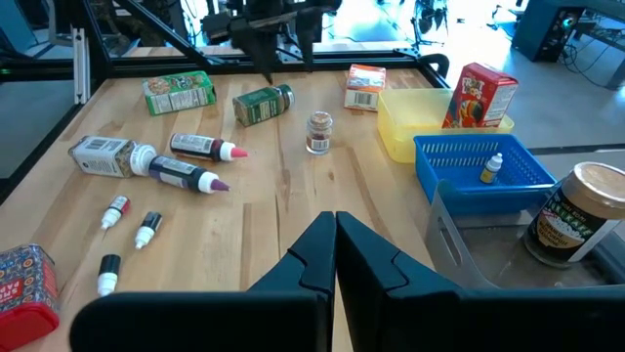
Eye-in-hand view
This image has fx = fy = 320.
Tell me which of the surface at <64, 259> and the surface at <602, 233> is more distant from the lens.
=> the surface at <64, 259>
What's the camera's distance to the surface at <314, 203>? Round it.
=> 43 cm
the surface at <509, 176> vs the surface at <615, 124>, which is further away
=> the surface at <615, 124>
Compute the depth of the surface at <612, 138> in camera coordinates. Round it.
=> 205 cm
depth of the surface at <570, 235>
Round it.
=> 32 cm
